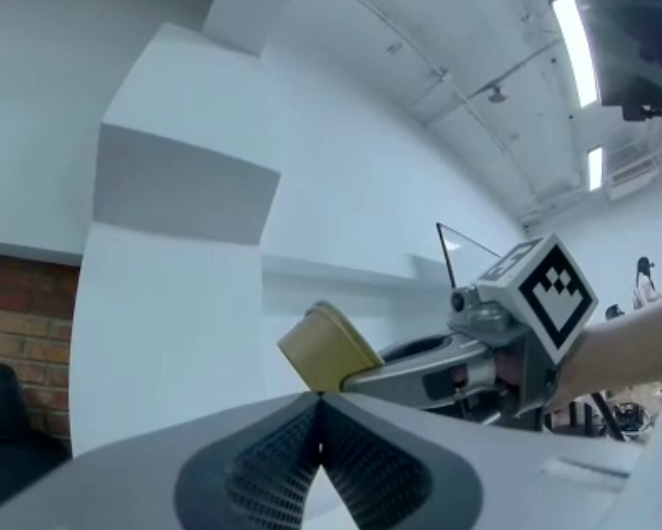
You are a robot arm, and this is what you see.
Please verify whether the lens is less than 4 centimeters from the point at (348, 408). no
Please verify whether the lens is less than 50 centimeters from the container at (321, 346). yes
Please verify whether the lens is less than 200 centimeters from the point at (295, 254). yes
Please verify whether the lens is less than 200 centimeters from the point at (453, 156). no
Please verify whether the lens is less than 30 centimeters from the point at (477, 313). yes
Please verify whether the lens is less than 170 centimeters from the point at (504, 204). no
